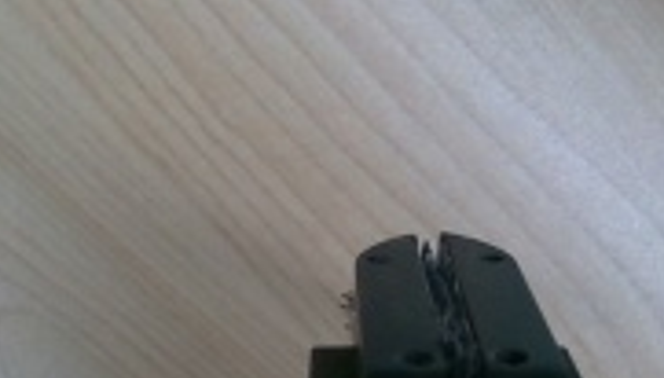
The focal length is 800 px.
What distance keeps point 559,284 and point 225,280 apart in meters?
0.083

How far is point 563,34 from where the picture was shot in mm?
197

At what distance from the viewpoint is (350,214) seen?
7.82 inches

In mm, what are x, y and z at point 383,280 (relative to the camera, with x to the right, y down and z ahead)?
(7, 13, 108)

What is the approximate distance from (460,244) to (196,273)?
9.4 centimetres

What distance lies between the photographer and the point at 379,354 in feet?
0.276

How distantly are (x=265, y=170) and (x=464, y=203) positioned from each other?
0.050 m

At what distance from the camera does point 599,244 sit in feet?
0.634

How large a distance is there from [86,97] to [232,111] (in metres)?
0.038

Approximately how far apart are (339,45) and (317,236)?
0.048m

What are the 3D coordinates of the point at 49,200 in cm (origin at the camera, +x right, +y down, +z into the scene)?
(-7.1, 0.3, 20.5)

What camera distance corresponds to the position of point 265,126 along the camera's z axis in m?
0.202

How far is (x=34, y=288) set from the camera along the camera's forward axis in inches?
8.02

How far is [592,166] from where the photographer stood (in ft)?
0.639

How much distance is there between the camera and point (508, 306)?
9.4 cm

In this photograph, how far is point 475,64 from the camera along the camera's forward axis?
19.9cm

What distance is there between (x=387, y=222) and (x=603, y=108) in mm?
60

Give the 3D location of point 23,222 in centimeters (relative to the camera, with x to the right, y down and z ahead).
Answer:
(-7.8, 0.9, 20.5)
